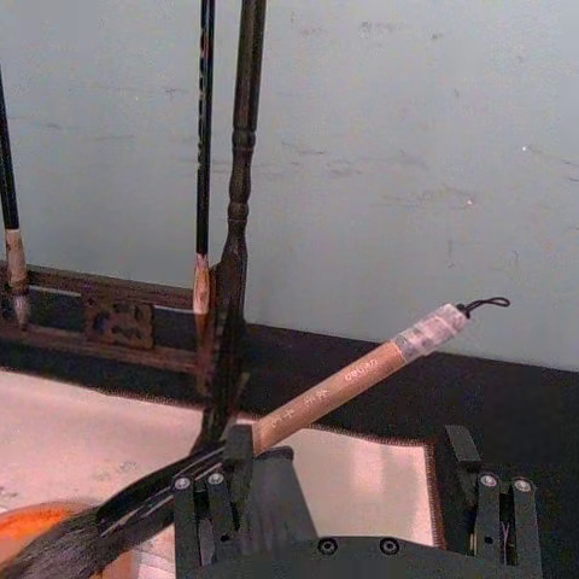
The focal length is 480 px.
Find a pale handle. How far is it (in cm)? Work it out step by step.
Location: (416, 343)
Endpoints: (348, 366), (364, 392)
Apparent size = sqrt((364 - 348)^2 + (392 - 366)^2) = 31 px
True size: about 1.3 cm
Depth = focal length * true size / apparent size = 480 * 1.3 / 31 = 20.1 cm
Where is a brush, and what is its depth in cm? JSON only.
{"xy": [83, 543], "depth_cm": 18.7}
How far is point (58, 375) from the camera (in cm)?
37.3
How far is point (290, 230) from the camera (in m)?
0.464
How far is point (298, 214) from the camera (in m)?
0.457
